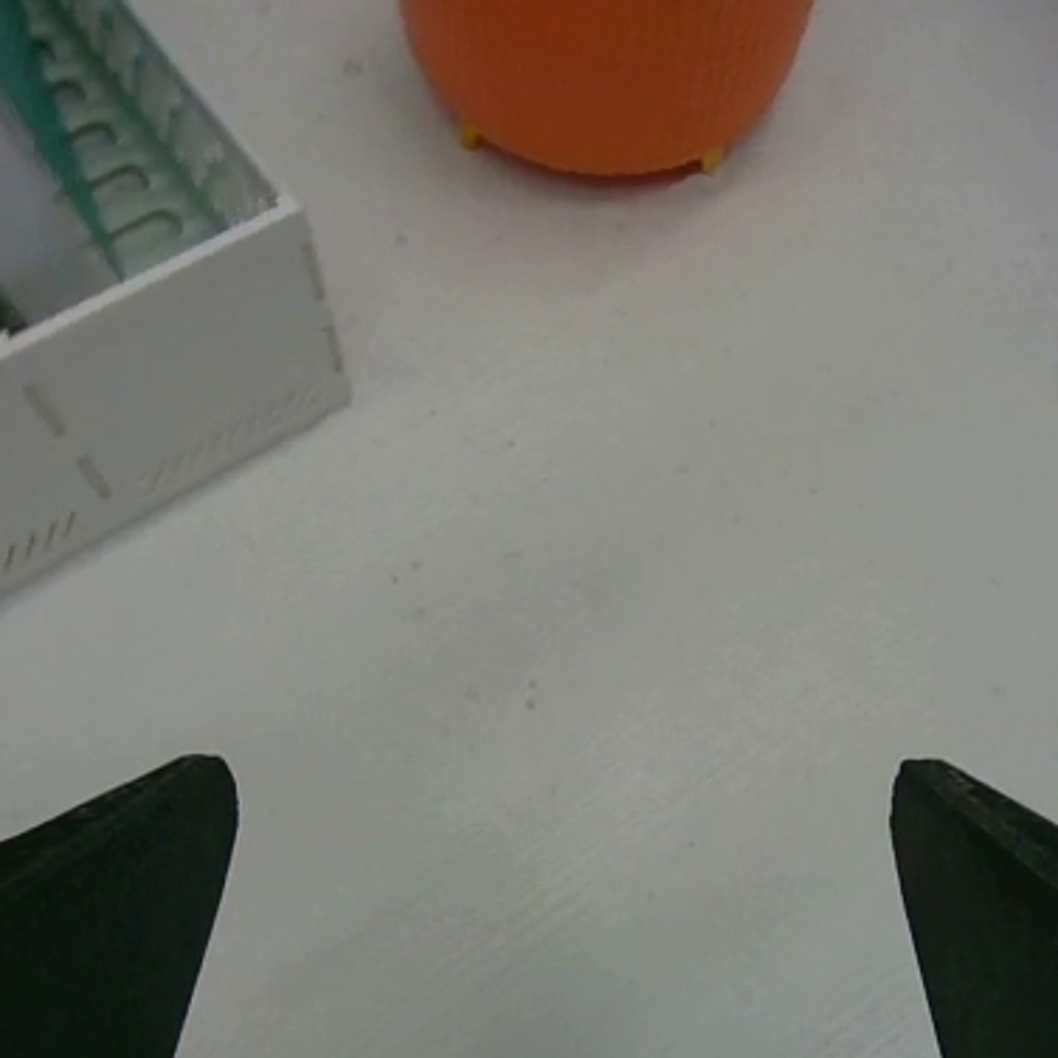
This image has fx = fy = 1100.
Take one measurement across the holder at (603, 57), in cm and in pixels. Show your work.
Real size: about 12.4 cm
Opposite edges: (423, 75), (786, 75)
Apparent size = 786 - 423 = 363 px
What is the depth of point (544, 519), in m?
0.351
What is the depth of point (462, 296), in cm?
37.8
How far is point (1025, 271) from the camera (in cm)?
39.8
